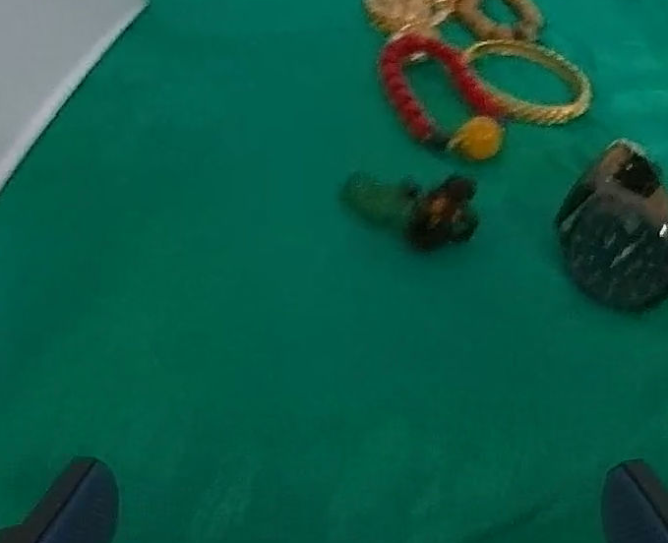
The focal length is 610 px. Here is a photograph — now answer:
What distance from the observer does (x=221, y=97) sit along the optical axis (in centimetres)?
25.5

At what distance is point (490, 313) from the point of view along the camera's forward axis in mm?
192

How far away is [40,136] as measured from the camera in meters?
0.233

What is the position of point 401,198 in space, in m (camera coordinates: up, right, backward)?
(0.026, 0.024, -0.216)

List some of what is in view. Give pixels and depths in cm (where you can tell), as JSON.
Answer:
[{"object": "gold bangle", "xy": [532, 86]}, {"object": "red beaded bracelet", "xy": [421, 86]}, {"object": "green cloth", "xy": [262, 431], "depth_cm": 16.2}, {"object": "dark wide cuff", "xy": [622, 242], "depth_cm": 18.4}]

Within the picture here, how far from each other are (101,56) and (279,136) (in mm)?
112

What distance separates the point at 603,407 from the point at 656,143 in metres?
0.157

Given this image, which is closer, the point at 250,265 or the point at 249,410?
the point at 249,410

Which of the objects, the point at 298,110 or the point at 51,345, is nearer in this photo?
the point at 51,345

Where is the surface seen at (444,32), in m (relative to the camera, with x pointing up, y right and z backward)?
(0.130, 0.059, -0.308)

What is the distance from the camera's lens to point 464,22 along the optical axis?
0.312 meters

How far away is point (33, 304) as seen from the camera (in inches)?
7.12

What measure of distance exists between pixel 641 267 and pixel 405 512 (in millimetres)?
111

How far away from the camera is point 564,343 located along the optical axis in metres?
0.187

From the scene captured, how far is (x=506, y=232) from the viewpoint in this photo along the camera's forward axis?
8.49 inches

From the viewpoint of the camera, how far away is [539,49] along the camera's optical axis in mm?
296

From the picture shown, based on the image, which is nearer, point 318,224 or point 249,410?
point 249,410

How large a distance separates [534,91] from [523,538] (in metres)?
0.214
